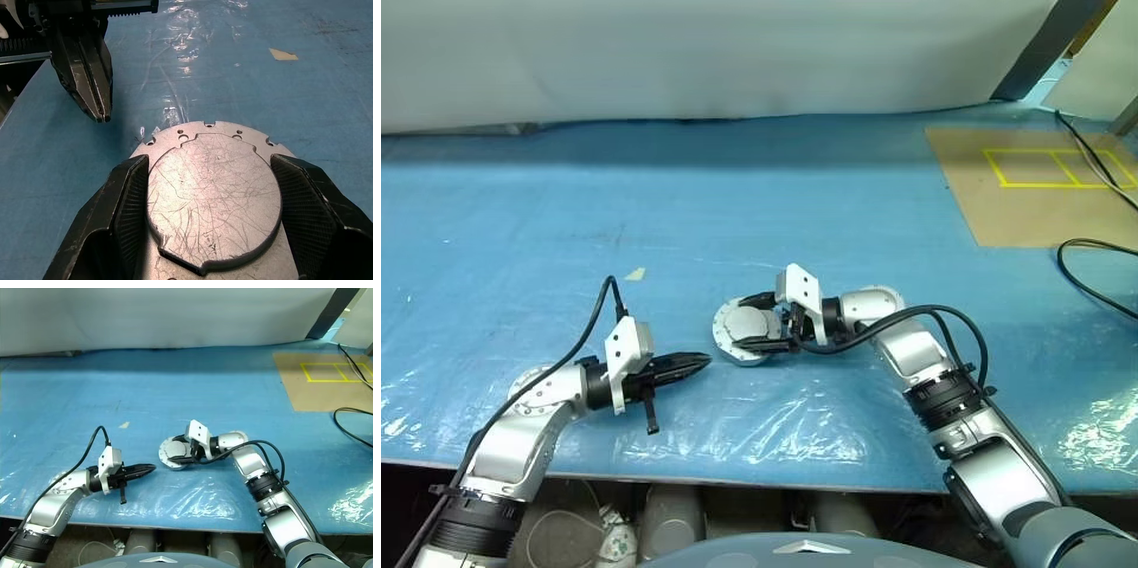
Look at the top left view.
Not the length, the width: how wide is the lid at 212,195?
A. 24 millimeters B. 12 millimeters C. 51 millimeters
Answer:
C
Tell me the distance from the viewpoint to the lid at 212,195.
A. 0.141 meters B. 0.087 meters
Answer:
B
